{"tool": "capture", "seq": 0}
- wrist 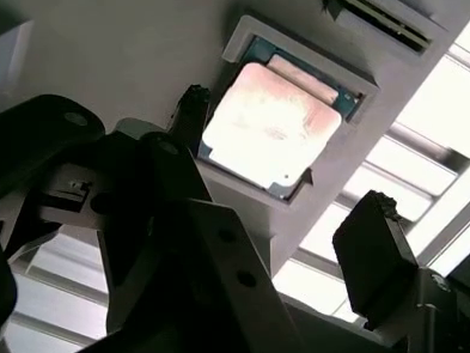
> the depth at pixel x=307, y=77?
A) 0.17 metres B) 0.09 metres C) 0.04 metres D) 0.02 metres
A) 0.17 metres
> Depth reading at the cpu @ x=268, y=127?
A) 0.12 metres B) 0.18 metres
B) 0.18 metres
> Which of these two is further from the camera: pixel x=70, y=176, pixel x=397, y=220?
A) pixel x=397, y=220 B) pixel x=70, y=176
A) pixel x=397, y=220
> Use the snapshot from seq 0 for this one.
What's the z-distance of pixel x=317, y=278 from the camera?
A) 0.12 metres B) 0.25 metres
B) 0.25 metres
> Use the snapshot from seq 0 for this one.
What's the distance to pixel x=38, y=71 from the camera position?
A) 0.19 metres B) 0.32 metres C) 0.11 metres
A) 0.19 metres
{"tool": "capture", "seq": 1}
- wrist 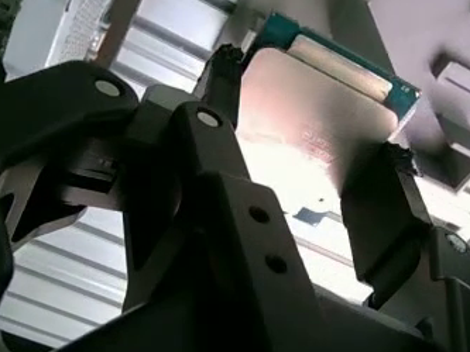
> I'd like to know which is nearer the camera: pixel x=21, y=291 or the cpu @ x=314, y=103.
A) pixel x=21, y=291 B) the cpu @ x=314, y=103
B) the cpu @ x=314, y=103
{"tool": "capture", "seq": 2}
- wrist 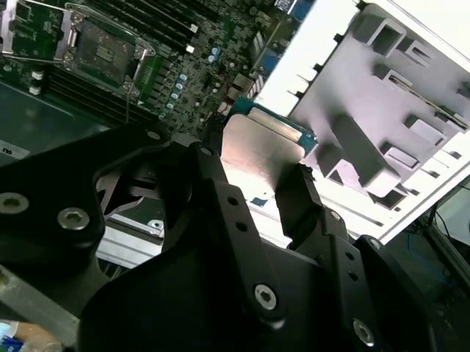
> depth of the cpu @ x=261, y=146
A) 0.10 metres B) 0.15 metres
B) 0.15 metres
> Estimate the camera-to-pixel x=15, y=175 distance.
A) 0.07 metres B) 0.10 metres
A) 0.07 metres
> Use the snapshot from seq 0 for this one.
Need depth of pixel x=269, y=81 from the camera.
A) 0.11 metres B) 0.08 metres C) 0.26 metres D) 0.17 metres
D) 0.17 metres
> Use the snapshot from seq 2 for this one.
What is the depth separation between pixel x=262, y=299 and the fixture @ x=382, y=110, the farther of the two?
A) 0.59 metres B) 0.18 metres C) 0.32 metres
C) 0.32 metres
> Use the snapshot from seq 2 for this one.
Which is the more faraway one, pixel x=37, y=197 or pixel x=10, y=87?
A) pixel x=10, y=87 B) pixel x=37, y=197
A) pixel x=10, y=87
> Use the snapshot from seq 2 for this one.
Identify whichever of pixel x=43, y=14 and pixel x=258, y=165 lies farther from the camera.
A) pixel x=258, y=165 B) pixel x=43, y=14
B) pixel x=43, y=14
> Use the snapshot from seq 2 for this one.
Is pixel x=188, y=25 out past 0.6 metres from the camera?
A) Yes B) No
B) No
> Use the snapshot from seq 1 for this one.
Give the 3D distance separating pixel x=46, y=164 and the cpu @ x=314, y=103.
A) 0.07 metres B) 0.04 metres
A) 0.07 metres
